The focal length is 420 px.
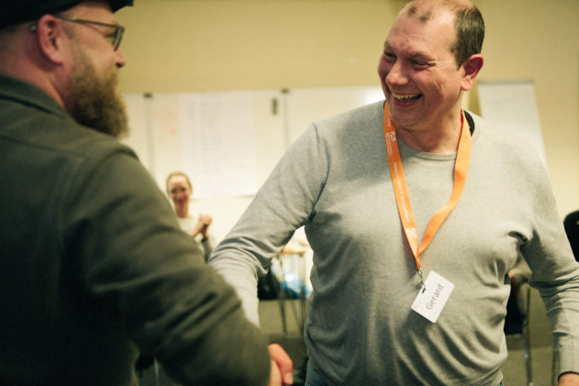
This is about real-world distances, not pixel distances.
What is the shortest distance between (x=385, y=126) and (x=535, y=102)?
4265 millimetres

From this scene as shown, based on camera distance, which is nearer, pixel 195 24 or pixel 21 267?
pixel 21 267

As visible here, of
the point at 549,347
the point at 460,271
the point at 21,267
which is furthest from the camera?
the point at 549,347

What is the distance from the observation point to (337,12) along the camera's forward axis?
177 inches

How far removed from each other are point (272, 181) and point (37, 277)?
0.54 m

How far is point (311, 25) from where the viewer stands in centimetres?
447

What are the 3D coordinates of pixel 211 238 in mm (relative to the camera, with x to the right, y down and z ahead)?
(-673, 397, 3622)

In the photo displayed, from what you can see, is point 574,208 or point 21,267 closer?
point 21,267

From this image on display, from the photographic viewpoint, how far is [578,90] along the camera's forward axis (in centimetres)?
463

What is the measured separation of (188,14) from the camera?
4359 mm

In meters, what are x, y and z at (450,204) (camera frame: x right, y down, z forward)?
(0.37, 0.03, 0.95)

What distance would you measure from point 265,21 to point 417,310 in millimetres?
4121

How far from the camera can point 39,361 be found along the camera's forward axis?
0.54m

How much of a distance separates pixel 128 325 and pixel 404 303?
1.92 feet

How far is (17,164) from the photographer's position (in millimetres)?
519

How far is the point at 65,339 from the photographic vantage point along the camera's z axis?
55cm

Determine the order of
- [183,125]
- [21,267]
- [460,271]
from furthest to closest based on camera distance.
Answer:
1. [183,125]
2. [460,271]
3. [21,267]

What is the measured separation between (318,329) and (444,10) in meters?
0.81

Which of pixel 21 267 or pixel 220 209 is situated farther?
pixel 220 209

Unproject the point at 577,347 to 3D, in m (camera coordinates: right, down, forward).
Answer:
(0.68, 0.36, 0.98)

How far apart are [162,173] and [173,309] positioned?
3984 millimetres

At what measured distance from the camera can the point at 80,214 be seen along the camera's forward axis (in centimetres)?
51

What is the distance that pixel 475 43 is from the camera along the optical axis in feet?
3.43
